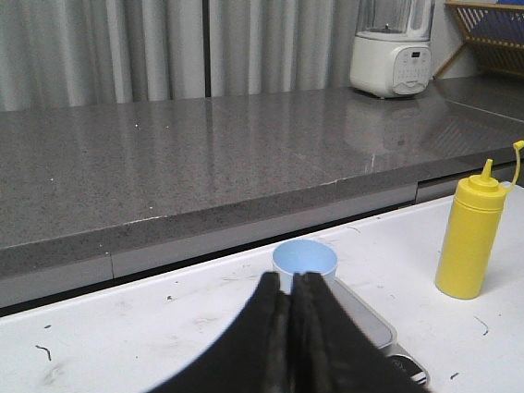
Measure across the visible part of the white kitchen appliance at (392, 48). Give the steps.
Actual span ≈ 21.9 cm
Opposite edges: (353, 46), (429, 50)
Span in pixels = √((429 − 353)² + (50 − 46)²) = 76 px
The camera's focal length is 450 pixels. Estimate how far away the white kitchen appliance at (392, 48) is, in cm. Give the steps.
Distance = focal length × actual span / span in pixels = 450 × 21.9 / 76 = 129.7 cm
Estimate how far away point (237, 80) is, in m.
1.31
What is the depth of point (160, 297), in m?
0.62
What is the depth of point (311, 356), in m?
0.08
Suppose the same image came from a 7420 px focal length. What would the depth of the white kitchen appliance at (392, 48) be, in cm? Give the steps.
Distance = focal length × actual span / span in pixels = 7420 × 21.9 / 76 = 2138.1 cm
